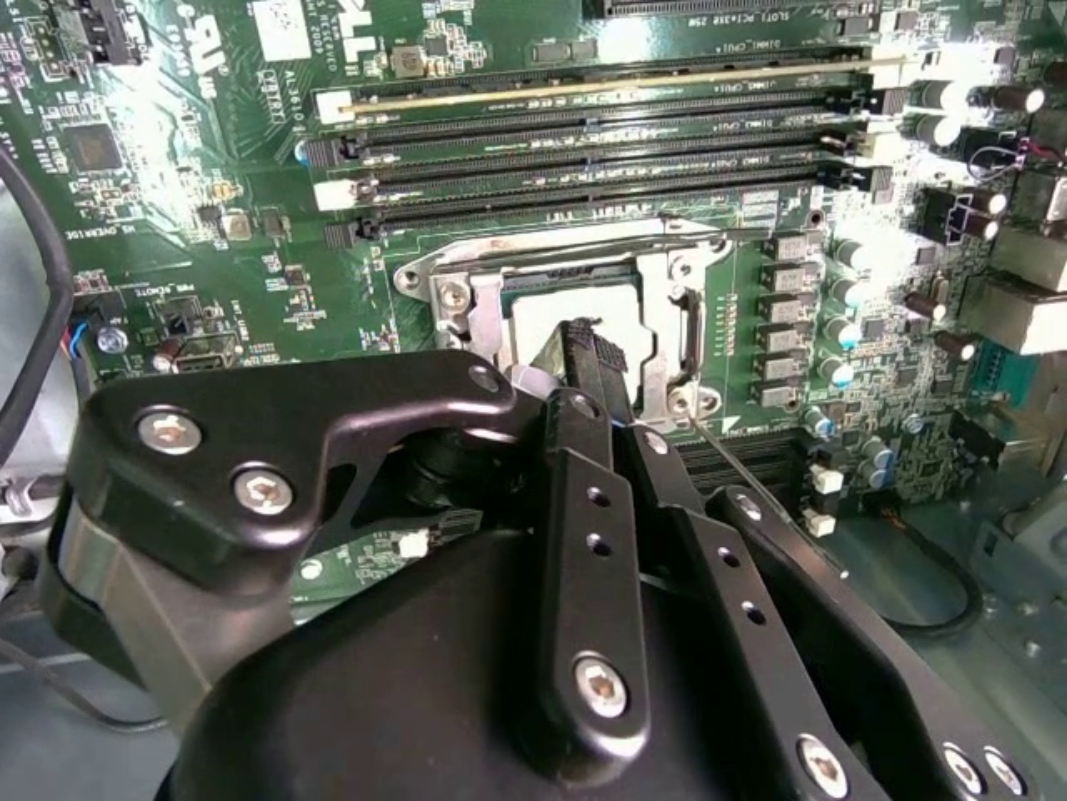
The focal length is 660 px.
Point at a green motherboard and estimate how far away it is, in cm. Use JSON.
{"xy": [279, 179], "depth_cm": 17.7}
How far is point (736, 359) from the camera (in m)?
0.223
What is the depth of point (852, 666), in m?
0.094
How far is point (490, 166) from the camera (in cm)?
18.0
